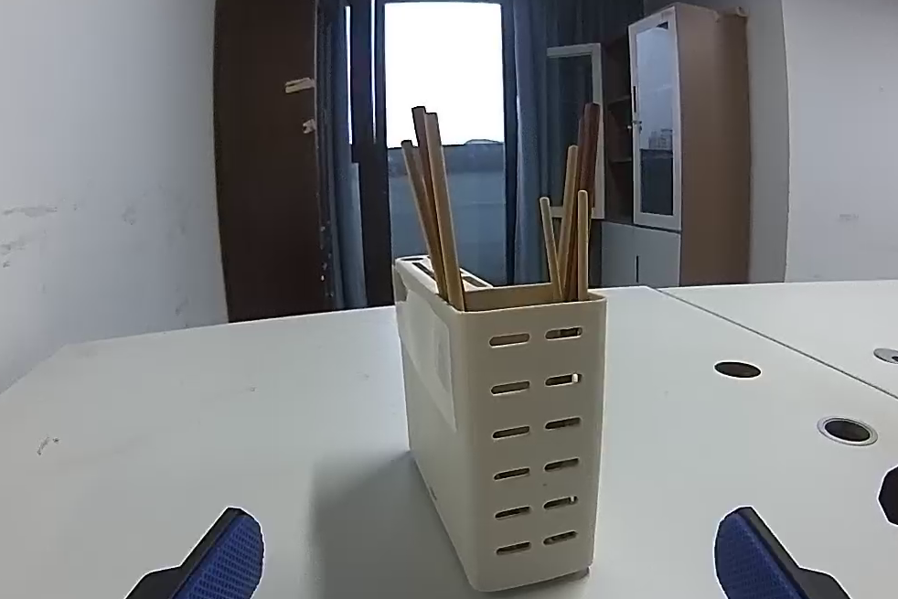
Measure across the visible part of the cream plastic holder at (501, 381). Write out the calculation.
Physical size ≈ 17.2 cm
Opposite edges: (499, 287), (499, 589)
Size in the image = 589 - 287 = 302 px
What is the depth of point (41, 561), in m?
0.30
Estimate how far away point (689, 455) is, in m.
0.46
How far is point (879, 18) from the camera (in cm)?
190.3
